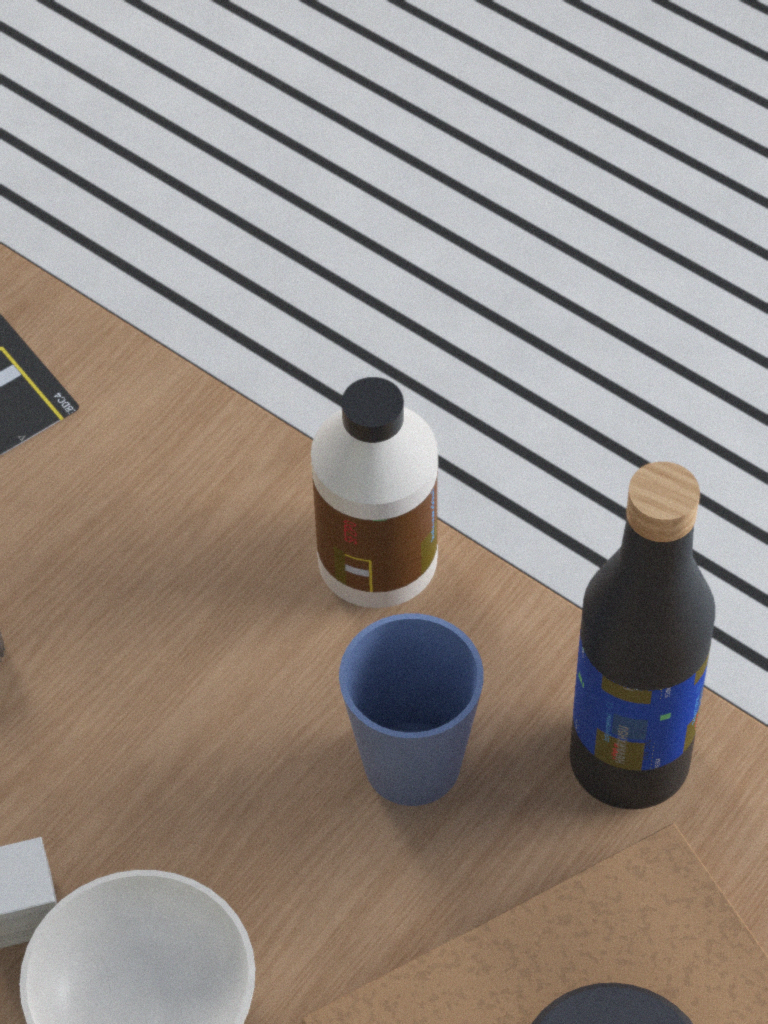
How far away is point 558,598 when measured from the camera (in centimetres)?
134.4

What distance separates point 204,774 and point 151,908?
0.08m

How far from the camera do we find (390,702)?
4.207ft

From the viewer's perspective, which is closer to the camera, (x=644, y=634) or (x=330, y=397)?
(x=644, y=634)

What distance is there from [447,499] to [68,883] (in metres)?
1.05

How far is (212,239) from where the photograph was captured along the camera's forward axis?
8.003ft

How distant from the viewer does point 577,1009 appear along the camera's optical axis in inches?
45.23

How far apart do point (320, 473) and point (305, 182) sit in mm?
1241

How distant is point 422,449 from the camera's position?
127.0 cm

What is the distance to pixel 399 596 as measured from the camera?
133.7 centimetres

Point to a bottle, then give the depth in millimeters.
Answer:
[375,497], 1263 millimeters

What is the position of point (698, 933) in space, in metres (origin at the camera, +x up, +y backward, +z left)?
(-0.195, -1.207, -0.146)

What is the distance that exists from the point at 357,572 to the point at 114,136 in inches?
50.55

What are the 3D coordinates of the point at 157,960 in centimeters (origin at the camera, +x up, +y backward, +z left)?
(-21.2, -122.9, 10.7)

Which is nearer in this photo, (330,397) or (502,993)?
(502,993)

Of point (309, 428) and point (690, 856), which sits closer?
point (690, 856)

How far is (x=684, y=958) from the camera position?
3.936 feet

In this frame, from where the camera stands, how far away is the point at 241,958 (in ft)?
3.96
